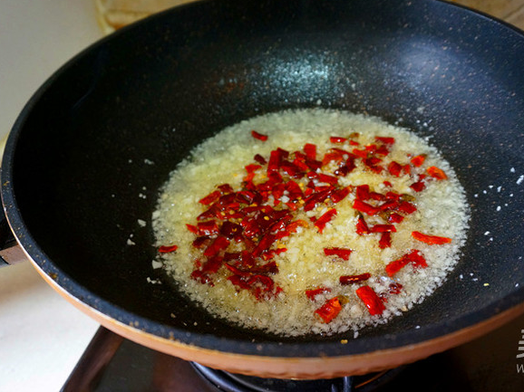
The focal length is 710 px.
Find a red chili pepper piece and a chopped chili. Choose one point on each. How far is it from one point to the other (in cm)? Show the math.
Red chili pepper piece: at (404, 261), depth ≈ 33.1 cm
Chopped chili: at (431, 238), depth ≈ 34.0 cm
Difference in the image plane ≈ 1.7 cm
Depth difference = 34.0 − 33.1 = 0.9 cm
Straight-line distance = √(difference in the image plane² + depth difference²) = √(1.7² + 0.9²) = 1.9 cm
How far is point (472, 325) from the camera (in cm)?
23.6
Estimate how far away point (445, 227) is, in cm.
34.7
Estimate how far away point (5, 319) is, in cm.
35.9
